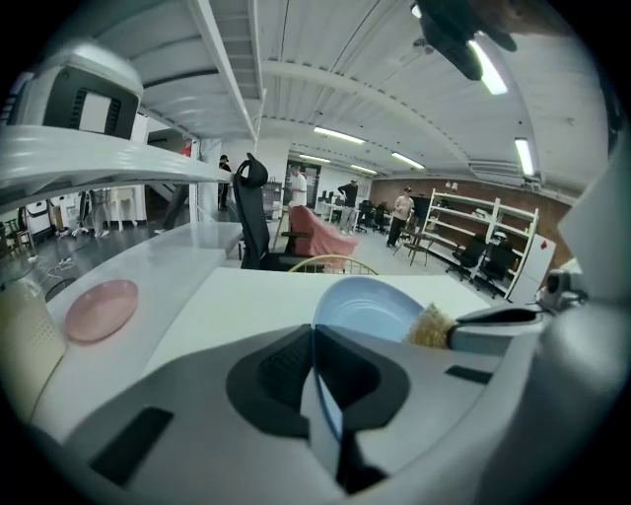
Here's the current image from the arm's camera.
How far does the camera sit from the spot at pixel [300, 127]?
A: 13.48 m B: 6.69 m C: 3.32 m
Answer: C: 3.32 m
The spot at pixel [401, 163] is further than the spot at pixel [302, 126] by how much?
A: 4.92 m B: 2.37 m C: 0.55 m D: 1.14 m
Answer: D: 1.14 m
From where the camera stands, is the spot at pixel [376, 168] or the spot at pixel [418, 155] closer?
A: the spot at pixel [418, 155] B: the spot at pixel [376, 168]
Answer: A: the spot at pixel [418, 155]
